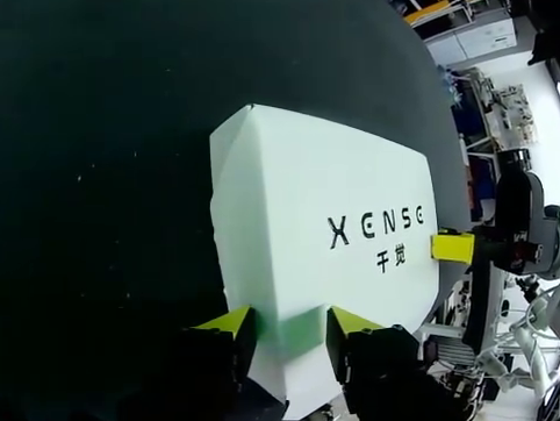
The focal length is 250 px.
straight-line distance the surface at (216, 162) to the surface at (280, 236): 0.053 m.
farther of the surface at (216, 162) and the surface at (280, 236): The surface at (216, 162).
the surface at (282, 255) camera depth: 0.097 m.
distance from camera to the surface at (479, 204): 3.161 m.
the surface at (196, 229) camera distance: 0.119 m.
